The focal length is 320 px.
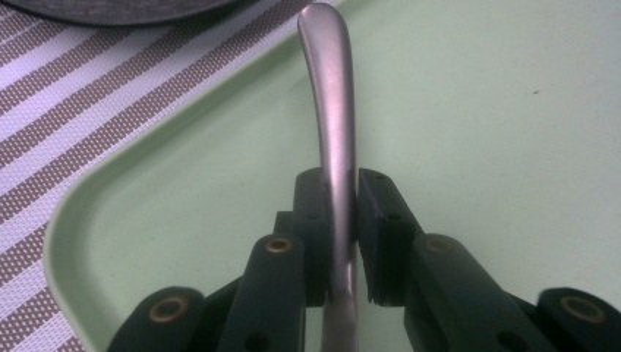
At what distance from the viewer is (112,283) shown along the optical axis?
0.413 ft

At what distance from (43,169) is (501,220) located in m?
0.203

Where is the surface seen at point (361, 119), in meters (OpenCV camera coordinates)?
(0.023, -0.026, 0.147)

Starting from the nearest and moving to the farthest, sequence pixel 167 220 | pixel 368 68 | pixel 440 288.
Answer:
pixel 440 288, pixel 167 220, pixel 368 68

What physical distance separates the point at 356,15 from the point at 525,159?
10.6cm

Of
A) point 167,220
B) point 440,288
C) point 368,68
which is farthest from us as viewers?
point 368,68

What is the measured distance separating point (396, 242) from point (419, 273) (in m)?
0.010

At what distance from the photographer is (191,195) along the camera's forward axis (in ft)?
0.445

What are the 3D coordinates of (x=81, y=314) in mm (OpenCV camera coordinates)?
(-83, 50, 114)

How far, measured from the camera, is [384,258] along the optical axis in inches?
3.02

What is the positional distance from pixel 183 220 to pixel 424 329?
0.103 metres

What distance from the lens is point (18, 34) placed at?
154 millimetres

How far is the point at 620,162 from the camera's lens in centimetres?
14.8

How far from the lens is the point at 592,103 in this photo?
0.508 feet

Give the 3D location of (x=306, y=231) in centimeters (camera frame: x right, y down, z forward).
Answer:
(-0.1, 1.3, 7.6)

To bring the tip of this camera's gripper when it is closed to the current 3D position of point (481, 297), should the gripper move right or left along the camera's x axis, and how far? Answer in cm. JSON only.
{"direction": "right", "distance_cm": 2.0}

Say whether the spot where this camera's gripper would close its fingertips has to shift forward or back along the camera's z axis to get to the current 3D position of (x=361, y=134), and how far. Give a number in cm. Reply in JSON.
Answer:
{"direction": "forward", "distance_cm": 3.2}

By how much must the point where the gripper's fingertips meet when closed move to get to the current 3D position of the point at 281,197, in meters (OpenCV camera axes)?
(-0.022, 0.002, 0.024)

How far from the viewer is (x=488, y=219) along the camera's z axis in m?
0.139

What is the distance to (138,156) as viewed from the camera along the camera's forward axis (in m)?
0.133

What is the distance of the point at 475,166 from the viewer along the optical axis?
5.68 inches

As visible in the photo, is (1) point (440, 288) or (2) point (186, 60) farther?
(2) point (186, 60)

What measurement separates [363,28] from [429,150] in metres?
0.069

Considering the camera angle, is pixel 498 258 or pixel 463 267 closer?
pixel 463 267

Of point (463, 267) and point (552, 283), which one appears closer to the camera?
point (463, 267)

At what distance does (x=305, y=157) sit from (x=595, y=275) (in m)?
0.134

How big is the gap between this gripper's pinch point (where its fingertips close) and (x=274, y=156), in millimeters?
41
